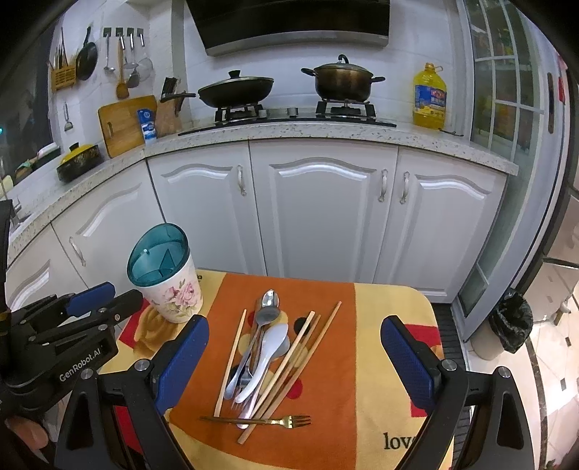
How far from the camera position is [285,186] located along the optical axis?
68.1 cm

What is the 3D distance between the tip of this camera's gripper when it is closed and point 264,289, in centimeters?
29.8

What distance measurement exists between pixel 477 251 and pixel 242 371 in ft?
3.029

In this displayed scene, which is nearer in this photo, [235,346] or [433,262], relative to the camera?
[235,346]

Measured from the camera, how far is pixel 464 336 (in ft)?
2.444

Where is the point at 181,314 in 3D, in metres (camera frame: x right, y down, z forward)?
(-0.192, 0.101, 0.347)

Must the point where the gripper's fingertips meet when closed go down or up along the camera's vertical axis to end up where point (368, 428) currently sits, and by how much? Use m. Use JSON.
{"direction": "down", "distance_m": 0.186}

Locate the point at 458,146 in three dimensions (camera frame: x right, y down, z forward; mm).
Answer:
(482, -317, 451)

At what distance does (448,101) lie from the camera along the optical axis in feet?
2.305

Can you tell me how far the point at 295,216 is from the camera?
74.9 cm

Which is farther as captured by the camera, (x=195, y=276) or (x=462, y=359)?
(x=462, y=359)

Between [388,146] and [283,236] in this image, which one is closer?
[388,146]

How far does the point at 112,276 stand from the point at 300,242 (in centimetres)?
71.5

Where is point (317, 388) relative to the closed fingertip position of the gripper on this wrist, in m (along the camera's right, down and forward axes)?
(0.035, 0.145, 0.138)

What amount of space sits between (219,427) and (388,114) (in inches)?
51.43

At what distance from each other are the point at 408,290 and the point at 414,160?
0.401 meters

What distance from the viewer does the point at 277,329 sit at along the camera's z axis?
316 millimetres

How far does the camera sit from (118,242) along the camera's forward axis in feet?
2.032

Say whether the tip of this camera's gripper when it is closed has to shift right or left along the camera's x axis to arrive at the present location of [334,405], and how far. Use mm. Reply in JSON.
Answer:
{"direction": "right", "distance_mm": 56}

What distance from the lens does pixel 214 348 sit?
12.71 inches

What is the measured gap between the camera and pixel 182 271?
312 mm

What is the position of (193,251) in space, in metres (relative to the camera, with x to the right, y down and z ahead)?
(-0.453, -0.023, 0.965)

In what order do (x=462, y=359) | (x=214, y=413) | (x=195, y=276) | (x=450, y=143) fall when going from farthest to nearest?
(x=462, y=359) → (x=450, y=143) → (x=195, y=276) → (x=214, y=413)

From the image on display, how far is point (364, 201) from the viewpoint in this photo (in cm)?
66.2

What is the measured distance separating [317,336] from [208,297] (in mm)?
222

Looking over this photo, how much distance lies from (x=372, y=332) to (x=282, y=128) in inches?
21.49

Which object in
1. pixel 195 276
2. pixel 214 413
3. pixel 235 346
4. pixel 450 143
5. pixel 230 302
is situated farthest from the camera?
pixel 450 143
